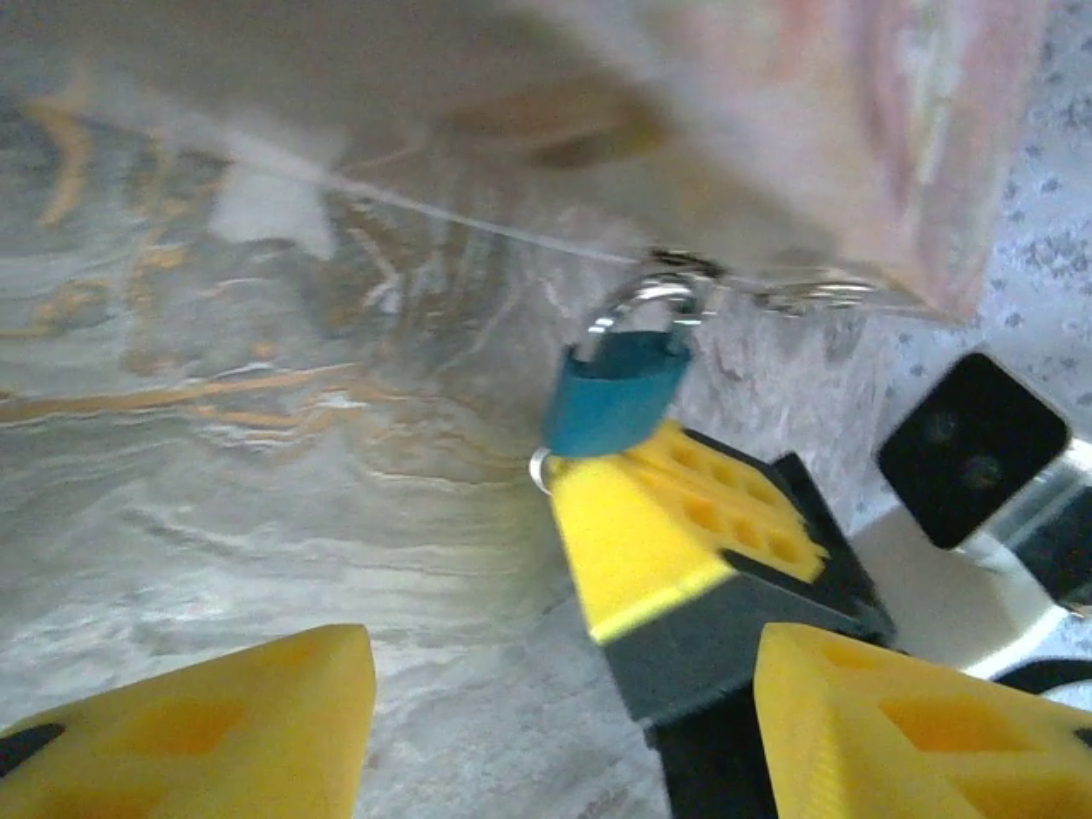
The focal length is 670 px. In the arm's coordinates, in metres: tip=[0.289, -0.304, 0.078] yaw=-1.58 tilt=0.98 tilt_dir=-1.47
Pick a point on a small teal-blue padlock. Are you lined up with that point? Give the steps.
Small teal-blue padlock: at (620, 379)
Spot straight below the gripper: (278, 524)
Error right in the image ≈ 0.042 m
Error up in the image ≈ 0.026 m
Image right, in the arm's axes = (cos(yaw), sin(yaw)) = (cos(-1.58), sin(-1.58)) = (-0.009, -1.000)
Image up, in the arm's axes = (-sin(yaw), cos(yaw)) = (1.000, -0.009)
Move = error right · image right + error up · image up = 0.042 · (-0.009, -1.000) + 0.026 · (1.000, -0.009) = (0.026, -0.042) m
Target = tip + move = (0.289, -0.304) + (0.026, -0.042) = (0.315, -0.346) m
Distance to move = √(0.026² + (-0.042)²) = 0.049 m
Lined up (within 0.02 m)? 0.049 ≥ 0.02, so no
